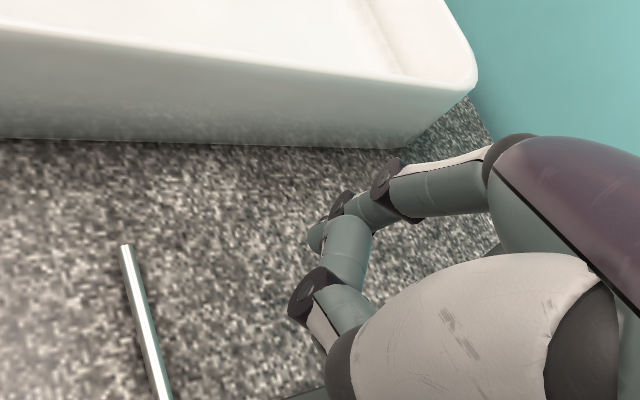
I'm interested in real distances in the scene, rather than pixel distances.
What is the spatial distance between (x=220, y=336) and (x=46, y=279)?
0.101 metres

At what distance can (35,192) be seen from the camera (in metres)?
0.329

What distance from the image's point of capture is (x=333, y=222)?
180 mm

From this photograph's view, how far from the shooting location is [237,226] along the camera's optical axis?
0.396 m

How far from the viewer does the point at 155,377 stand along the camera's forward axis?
30.4 cm

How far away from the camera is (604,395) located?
2.91 inches

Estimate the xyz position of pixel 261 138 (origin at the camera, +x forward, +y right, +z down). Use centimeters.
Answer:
(43.5, -4.3, -4.5)

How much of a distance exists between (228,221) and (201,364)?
0.101 meters

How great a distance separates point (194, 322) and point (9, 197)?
4.80 inches

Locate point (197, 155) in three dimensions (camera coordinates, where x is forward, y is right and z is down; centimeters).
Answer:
(40.9, -8.5, -3.1)

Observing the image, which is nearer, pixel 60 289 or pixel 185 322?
pixel 60 289

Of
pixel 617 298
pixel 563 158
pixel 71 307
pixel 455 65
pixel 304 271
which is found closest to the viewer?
pixel 617 298

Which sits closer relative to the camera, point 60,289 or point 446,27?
point 60,289

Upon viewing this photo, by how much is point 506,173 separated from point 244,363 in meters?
0.266

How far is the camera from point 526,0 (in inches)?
26.00

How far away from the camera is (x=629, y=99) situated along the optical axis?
22.86 inches

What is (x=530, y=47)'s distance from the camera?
0.659 metres

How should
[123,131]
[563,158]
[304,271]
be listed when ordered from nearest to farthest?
[563,158] → [123,131] → [304,271]

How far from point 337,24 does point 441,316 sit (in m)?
0.523

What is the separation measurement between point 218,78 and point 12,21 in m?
0.116

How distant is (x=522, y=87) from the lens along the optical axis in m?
0.668

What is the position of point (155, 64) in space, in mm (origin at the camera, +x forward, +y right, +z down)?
(322, -90, -74)

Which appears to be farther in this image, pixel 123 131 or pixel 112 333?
pixel 123 131
